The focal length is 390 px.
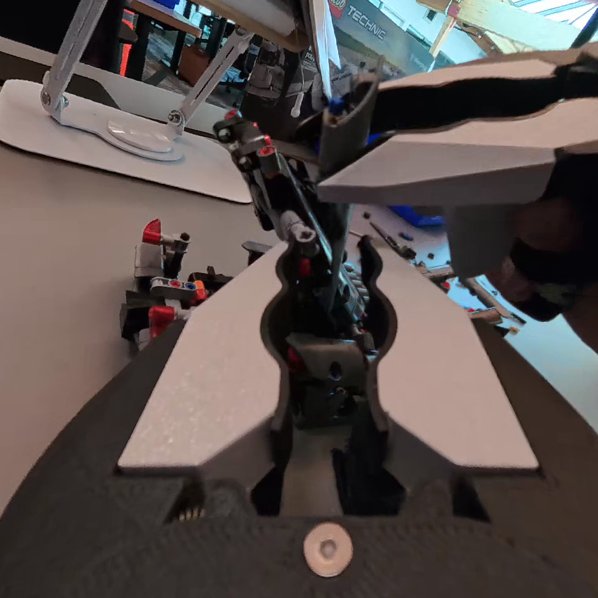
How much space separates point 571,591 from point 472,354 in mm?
43

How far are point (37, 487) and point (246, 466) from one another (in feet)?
0.10

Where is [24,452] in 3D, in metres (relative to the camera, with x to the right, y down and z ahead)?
(-0.100, 0.056, 0.155)

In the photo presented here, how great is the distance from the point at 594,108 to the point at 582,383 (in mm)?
428

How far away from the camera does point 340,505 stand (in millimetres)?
189

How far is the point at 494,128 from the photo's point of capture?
10.5cm

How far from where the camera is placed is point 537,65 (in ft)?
0.45

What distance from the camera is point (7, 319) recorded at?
19.5 centimetres

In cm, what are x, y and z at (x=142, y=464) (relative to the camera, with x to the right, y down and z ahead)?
(-2.5, 2.6, 6.7)

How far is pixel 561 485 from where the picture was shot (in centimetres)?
5.8

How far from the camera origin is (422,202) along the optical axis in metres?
0.11

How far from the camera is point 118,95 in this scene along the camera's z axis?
0.51 metres

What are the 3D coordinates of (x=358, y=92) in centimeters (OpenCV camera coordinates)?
(1.8, -6.0, 10.8)

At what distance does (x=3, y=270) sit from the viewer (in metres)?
0.22

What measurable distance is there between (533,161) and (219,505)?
10.7 centimetres

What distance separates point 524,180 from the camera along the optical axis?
10.0 centimetres
